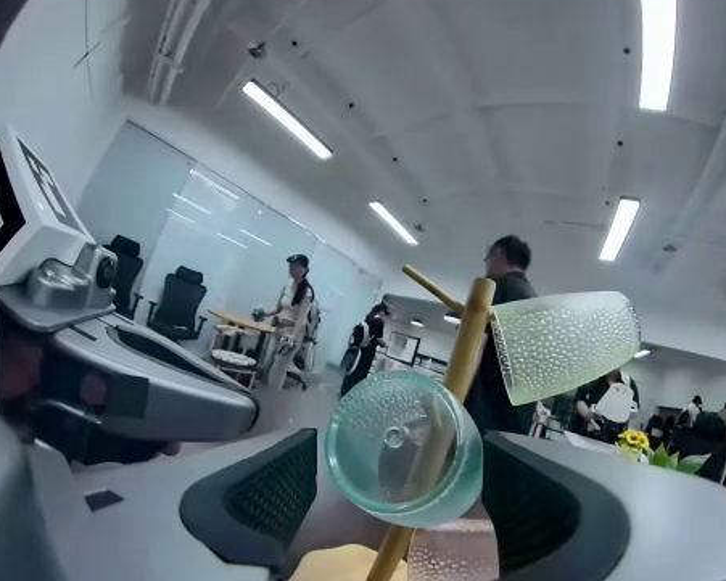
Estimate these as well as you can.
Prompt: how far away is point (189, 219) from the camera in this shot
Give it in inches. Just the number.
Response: 114.9

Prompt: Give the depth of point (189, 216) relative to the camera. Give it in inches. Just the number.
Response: 114.7

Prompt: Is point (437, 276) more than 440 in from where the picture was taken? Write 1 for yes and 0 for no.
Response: 0

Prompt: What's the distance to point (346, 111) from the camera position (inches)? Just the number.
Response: 114.8

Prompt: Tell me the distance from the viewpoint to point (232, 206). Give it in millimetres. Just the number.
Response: 3305

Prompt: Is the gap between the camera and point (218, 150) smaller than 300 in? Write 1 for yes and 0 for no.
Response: 1

